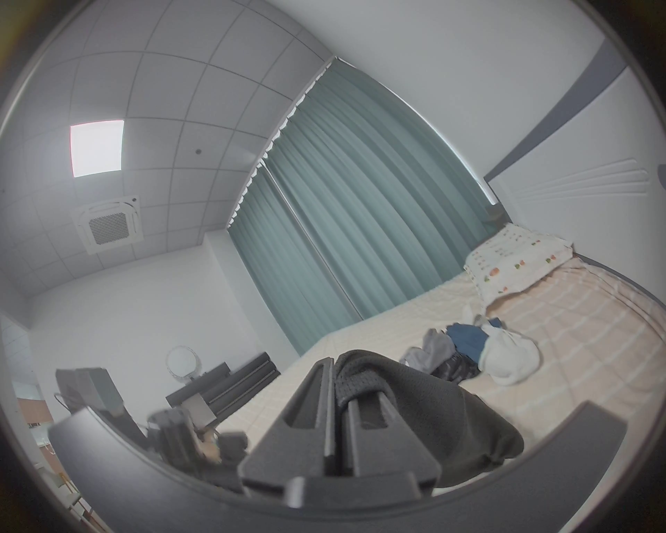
Between the spot at pixel (211, 377) and the spot at pixel (279, 310), how far is it? [m] Digits only.
Answer: 1.48
When you look at this photo, can you tell me which of the two, the spot at pixel (439, 249) or the spot at pixel (279, 310), is positioned farther away from the camera that took it?
Answer: spot at pixel (279, 310)
Determine whether the spot at pixel (236, 248) is positioned farther from the camera than the spot at pixel (211, 377). True or false?
Answer: true
Could you work out the distance between the spot at pixel (439, 249) and the spot at pixel (343, 151)? [m] Digits only.
Answer: 1.35
